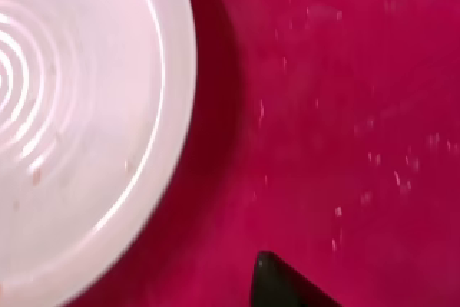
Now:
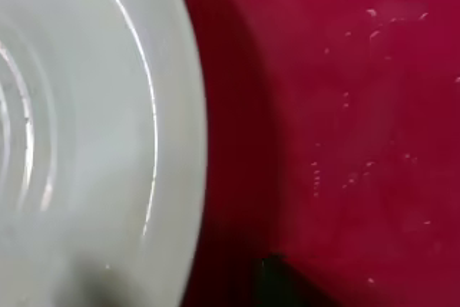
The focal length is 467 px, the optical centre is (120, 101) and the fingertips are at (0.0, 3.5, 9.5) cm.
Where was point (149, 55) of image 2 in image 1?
[163, 32]
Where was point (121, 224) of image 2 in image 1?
[125, 153]
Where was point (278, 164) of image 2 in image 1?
[238, 103]
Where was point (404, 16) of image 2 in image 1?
[327, 15]
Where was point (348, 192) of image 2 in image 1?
[279, 122]
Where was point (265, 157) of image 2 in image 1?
[231, 99]
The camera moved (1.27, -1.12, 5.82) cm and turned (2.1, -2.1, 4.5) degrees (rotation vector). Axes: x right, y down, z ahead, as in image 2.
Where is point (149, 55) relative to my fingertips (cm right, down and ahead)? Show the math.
Match in image 1: (163, 32)
Lens distortion: small
Without the rotation = (163, 32) rotated by (-2.1, 2.1, -4.5) degrees = (175, 45)
Shift in x = 175 - 149 = 26 px
Pixels from centre = 175 - 120 = 55 px
Depth = (focal length * move right - pixels from centre * move ahead) / shift = (467 * 1.27 - 55 * 5.82) / 26 = (593.09 - 320.1) / 26 = 272.99 / 26 = 10.5 cm
Right of the camera = (x - centre x) * depth / focal length = (149 - 120) * 10.5 / 467 = 0.7 cm
Down from the camera = (y - centre y) * depth / focal length = (55 - 101) * 10.5 / 467 = -1.0 cm
From the fingertips = (right, down, depth) - fingertips = (0.7, -1.0, 10.5) - (0.0, 3.5, 9.5) = (0.7, -4.5, 1.0) cm
Between the fingers? no
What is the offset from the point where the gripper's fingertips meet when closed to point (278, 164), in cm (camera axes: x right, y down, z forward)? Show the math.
Match in image 1: (238, 103)
Lens distortion: small
Without the rotation = (238, 103) rotated by (-2.1, 2.1, -4.5) degrees = (257, 110)
Shift in y = 110 - 164 = -54 px
Pixels from centre = 110 - 101 = 9 px
Depth = (focal length * move down - pixels from centre * move ahead) / shift = (467 * (-1.12) - 9 * 5.82) / (-54) = (-523.04 - 52.38) / (-54) = -575.42 / (-54) = 10.7 cm
Right of the camera = (x - centre x) * depth / focal length = (278 - 120) * 10.7 / 467 = 3.6 cm
Down from the camera = (y - centre y) * depth / focal length = (164 - 101) * 10.7 / 467 = 1.4 cm
From the fingertips = (right, down, depth) - fingertips = (3.6, 1.4, 10.7) - (0.0, 3.5, 9.5) = (3.6, -2.1, 1.2) cm
Between the fingers? no
